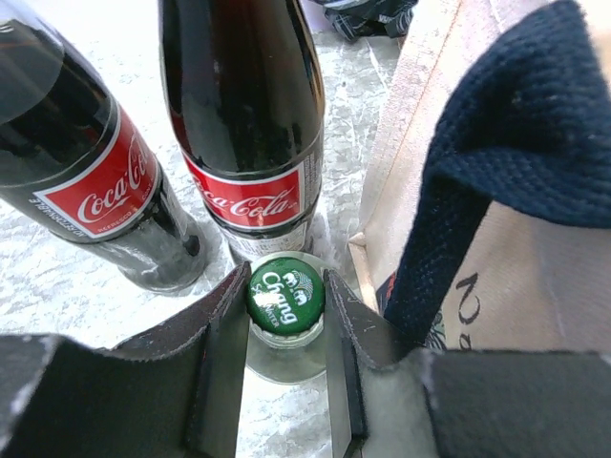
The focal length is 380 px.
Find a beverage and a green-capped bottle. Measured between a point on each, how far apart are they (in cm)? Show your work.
Beverage: at (242, 83), depth ≈ 11.1 cm
Green-capped bottle: at (287, 286), depth ≈ 12.9 cm
Offset across the image ≈ 6.4 cm
Depth offset = 12.9 − 11.1 = 1.8 cm
Straight-line distance = √(offset across the image² + depth offset²) = √(6.4² + 1.8²) = 6.6 cm
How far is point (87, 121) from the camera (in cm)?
13.5
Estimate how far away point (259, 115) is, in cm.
12.0
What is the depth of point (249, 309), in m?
0.13
